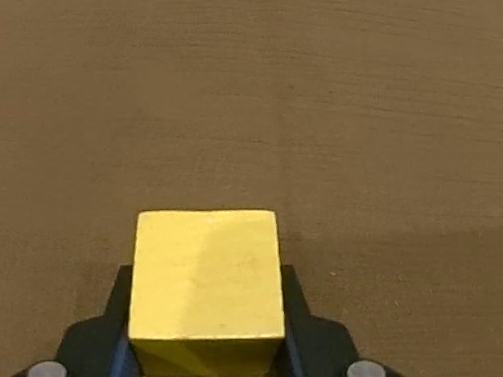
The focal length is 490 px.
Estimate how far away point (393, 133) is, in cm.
17.4
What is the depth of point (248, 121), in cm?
17.8
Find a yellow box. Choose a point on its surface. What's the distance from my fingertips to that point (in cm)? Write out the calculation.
Where the fingertips would meet: pixel (217, 282), depth ~ 12.9 cm
Yellow box: pixel (206, 313), depth ~ 9.0 cm
Forward = object depth - fingertip depth = 9.0 - 12.9 = -3.9 cm
Right of the fingertips ~ -0.2 cm
Down from the fingertips ~ -0.5 cm
Distance = sqrt(forward**2 + right**2 + down**2) = sqrt((-3.9)**2 + (-0.2)**2 + (-0.5)**2) = 3.9 cm
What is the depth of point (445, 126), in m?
0.177
